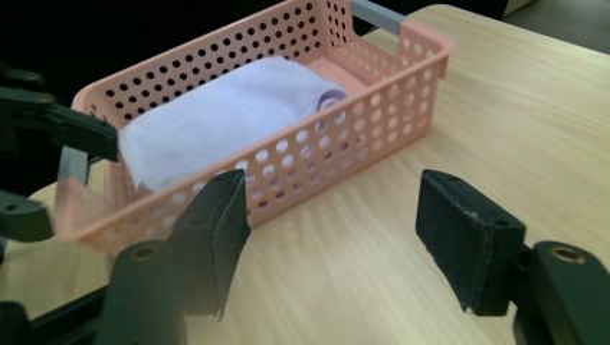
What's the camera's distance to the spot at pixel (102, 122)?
Looks like 178 mm.
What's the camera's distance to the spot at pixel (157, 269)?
Looks like 62 mm.
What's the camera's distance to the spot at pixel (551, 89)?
Looks like 285 mm.
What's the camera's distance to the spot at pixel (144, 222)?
Looks like 199 mm.
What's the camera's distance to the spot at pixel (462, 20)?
Looks like 400 mm.
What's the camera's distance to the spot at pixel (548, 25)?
Looks like 1417 mm.
